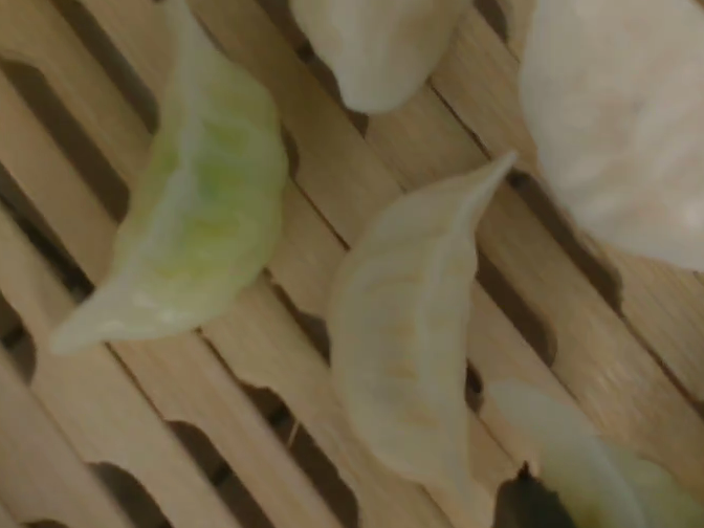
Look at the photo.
Camera distance of the spot at column 214, row 280? Around 14.6 centimetres.
How far back from the lens is the spot at column 389, row 331? Around 15.0 centimetres.
Depth reading at the spot at column 493, row 133? About 16.5 centimetres.
camera to the spot at column 241, row 476 distance pls Somewhere near 15.6 centimetres.
what depth is the spot at column 43, row 470 at It's 15.3 centimetres away.
How far back from the lens is the spot at column 688, row 60? Estimated at 14.7 centimetres.
